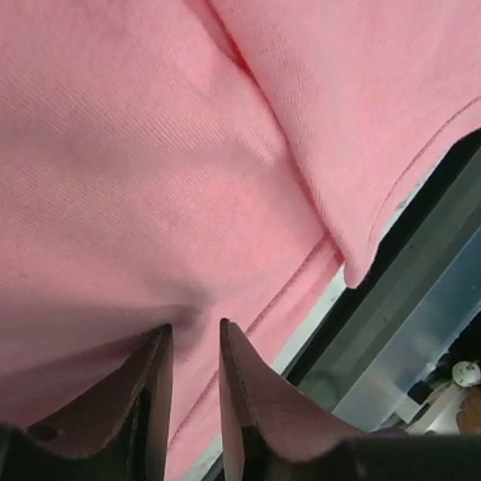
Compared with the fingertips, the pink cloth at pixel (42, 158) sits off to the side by 3 cm left.
